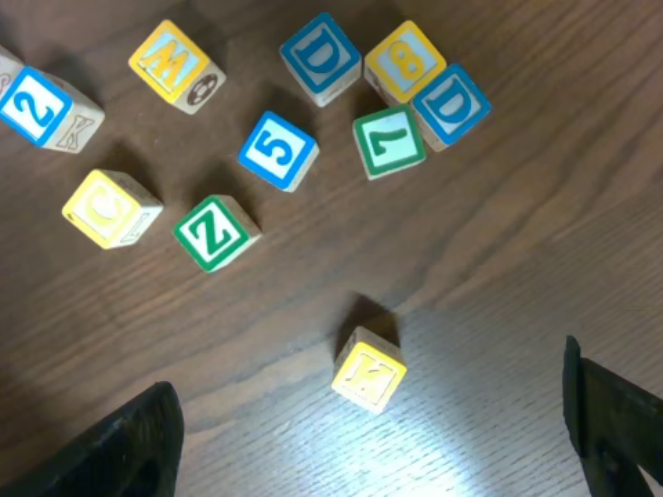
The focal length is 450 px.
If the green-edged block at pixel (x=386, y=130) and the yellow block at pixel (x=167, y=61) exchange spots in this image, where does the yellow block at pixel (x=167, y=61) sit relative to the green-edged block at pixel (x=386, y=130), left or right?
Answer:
Right
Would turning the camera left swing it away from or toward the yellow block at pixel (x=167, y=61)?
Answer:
Toward
